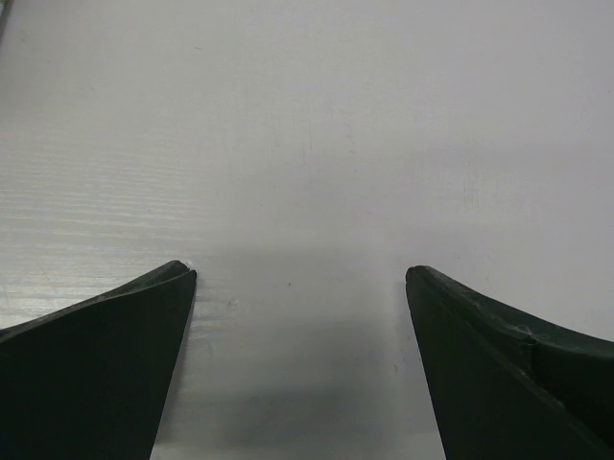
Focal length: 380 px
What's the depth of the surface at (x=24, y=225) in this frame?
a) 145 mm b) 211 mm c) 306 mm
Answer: a) 145 mm
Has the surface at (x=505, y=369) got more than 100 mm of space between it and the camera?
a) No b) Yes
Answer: a) No
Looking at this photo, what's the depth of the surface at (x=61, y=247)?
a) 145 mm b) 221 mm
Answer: a) 145 mm
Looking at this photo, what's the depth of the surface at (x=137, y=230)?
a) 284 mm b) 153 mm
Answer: b) 153 mm
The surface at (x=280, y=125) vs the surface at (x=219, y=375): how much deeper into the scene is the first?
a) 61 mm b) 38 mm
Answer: b) 38 mm
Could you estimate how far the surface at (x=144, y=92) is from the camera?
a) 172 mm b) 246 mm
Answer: a) 172 mm
